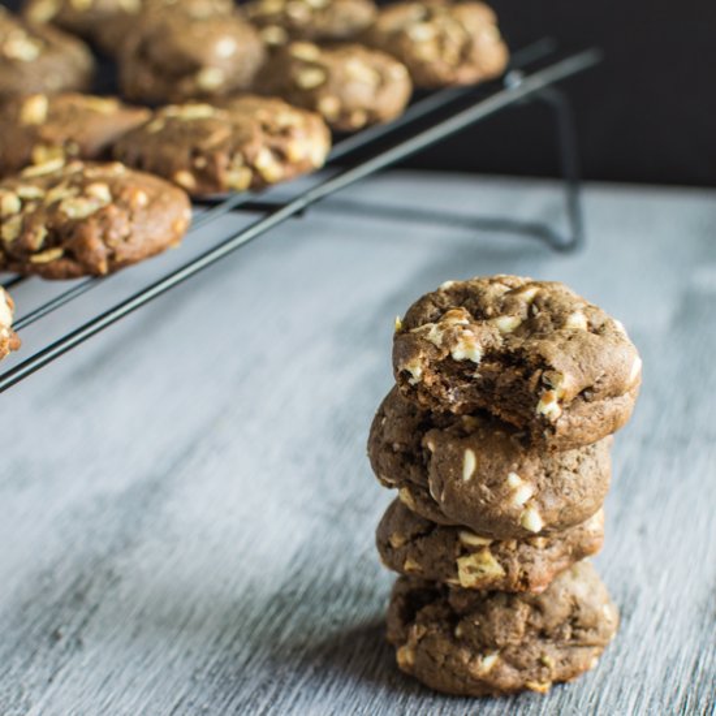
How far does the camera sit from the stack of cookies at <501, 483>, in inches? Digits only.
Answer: 16.6
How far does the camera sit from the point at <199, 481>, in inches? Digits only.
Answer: 22.3
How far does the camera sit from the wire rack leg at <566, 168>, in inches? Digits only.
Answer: 29.5
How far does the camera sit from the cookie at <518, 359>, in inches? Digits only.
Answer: 16.4
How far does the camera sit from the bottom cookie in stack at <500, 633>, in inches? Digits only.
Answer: 17.5
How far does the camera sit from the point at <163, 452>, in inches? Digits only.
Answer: 23.1
